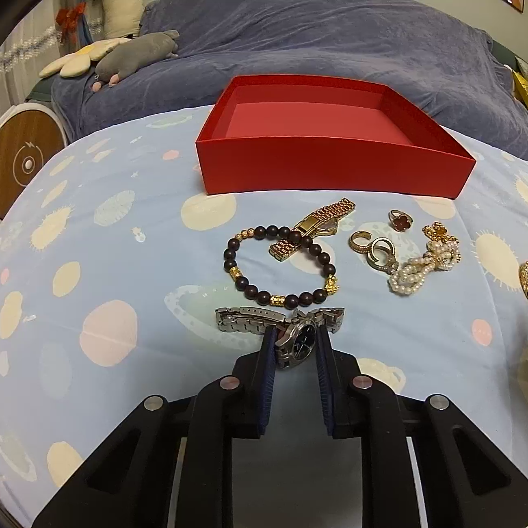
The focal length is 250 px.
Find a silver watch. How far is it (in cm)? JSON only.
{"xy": [293, 347], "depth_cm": 11.6}
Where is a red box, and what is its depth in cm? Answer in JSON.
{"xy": [311, 145], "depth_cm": 16.2}
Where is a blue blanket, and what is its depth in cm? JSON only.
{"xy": [458, 100], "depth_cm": 61.6}
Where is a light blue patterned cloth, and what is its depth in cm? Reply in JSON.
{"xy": [106, 288], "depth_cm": 13.6}
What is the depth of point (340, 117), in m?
0.297
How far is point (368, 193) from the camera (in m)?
0.201
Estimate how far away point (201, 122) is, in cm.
28.0
